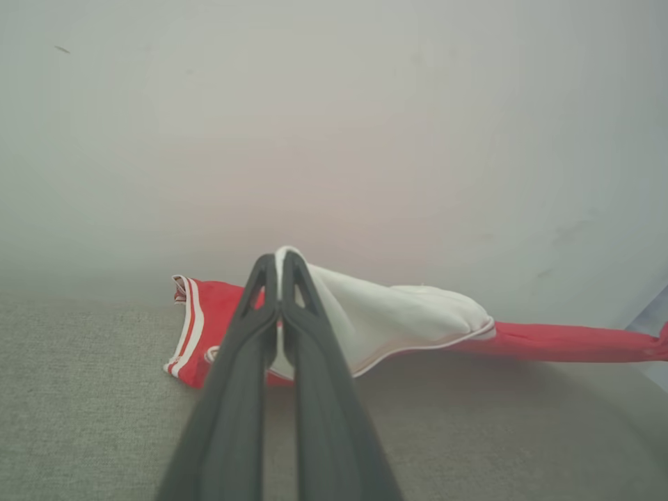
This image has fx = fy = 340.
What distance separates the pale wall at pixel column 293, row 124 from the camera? around 0.400 m
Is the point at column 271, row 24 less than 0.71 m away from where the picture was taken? yes
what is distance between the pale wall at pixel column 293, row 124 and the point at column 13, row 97 around 0.286 m
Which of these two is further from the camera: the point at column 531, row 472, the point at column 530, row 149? the point at column 530, row 149
